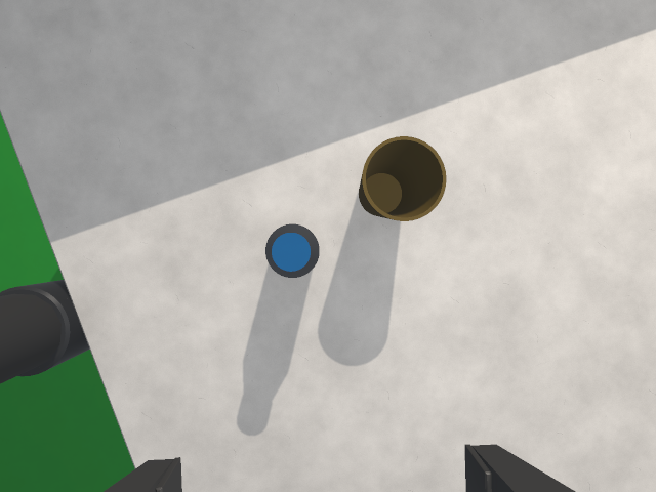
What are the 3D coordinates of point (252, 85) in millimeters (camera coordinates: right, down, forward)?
(-79, -169, 478)

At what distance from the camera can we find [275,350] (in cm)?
48.1

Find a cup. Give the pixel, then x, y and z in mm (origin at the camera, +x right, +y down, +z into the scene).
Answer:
[402, 179], at (77, -68, 468)

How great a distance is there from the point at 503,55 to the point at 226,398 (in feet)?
1.551

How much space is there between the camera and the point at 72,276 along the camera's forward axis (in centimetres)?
47.0

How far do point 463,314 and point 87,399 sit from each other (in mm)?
1271

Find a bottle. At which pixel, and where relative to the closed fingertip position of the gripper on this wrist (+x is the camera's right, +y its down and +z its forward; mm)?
(292, 250), offset (-26, -56, 231)

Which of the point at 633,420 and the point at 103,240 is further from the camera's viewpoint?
the point at 633,420

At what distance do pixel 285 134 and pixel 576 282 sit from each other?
355mm

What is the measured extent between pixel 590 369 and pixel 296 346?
324 mm

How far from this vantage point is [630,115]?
1.637ft

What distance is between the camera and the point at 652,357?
50.2cm

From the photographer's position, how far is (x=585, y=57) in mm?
496

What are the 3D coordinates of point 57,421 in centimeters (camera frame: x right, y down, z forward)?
(-79.9, 52.0, 134.1)

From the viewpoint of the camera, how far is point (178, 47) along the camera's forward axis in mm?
474

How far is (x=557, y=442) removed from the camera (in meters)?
0.497

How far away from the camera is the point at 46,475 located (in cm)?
134.0
